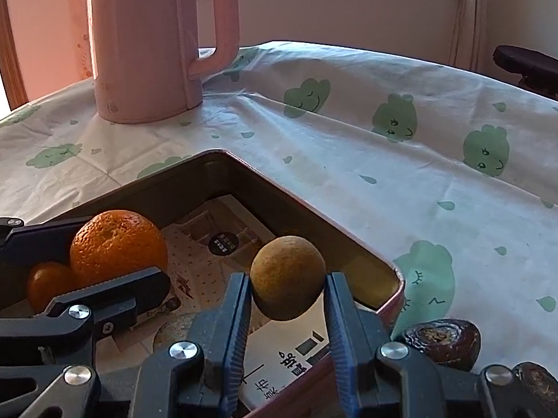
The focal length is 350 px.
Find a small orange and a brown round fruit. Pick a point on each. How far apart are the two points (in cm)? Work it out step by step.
Small orange: at (118, 243), depth ≈ 13.6 cm
Brown round fruit: at (287, 269), depth ≈ 11.1 cm
Offset in the image plane ≈ 7.1 cm
Depth offset = 13.6 - 11.1 = 2.5 cm
Distance = √(offset in the image plane² + depth offset²) = √(7.1² + 2.5²) = 7.5 cm
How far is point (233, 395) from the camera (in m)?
0.072
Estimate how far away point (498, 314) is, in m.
0.162
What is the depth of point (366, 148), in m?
0.302
